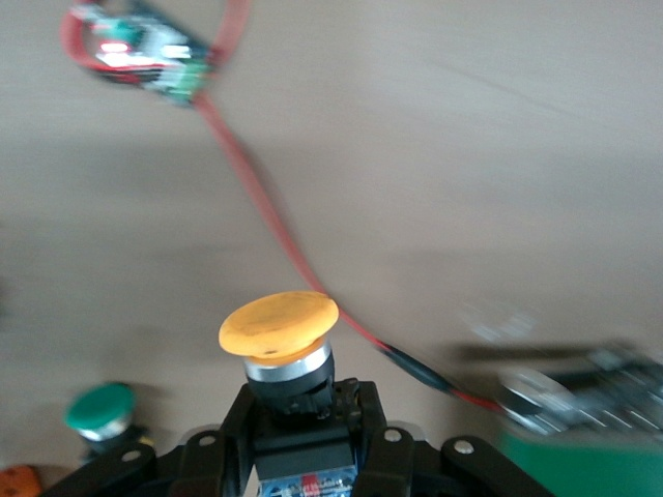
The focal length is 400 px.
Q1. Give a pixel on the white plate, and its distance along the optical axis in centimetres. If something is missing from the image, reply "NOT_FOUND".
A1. NOT_FOUND

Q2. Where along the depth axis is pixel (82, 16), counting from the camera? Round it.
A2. Looks like 20 centimetres.

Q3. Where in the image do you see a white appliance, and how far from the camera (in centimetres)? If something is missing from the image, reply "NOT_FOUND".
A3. NOT_FOUND

